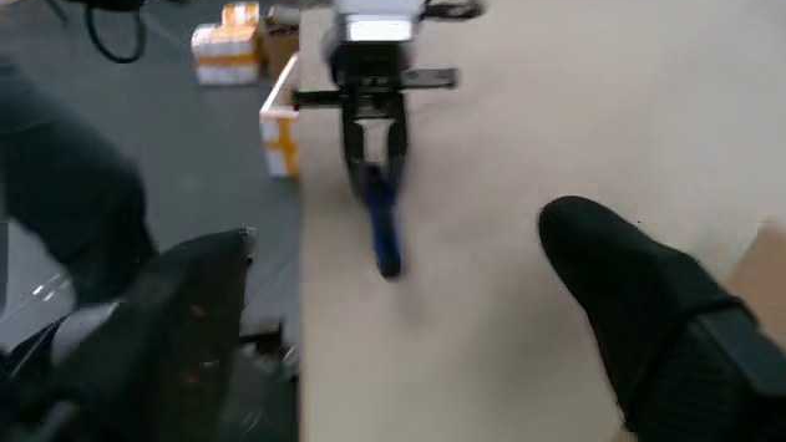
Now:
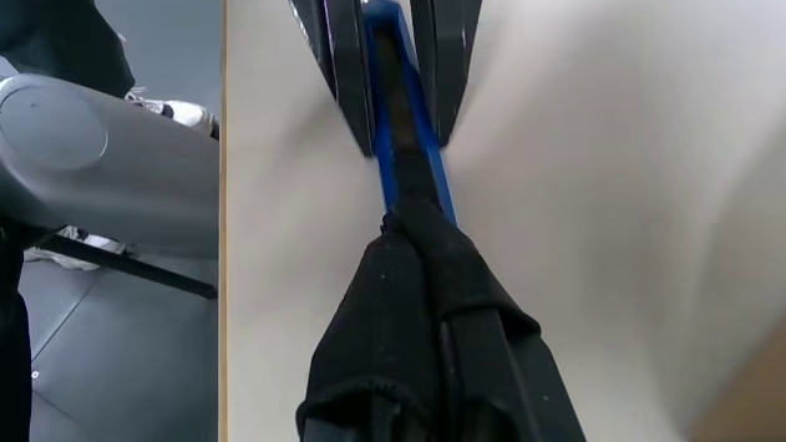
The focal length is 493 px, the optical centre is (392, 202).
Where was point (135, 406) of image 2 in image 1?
out of view
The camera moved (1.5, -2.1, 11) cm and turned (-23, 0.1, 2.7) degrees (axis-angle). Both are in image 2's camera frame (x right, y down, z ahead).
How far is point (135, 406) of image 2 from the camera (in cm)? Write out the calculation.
Same point in image 1: out of view, so can't triangulate
Depth by eye ≈ 80.0 cm
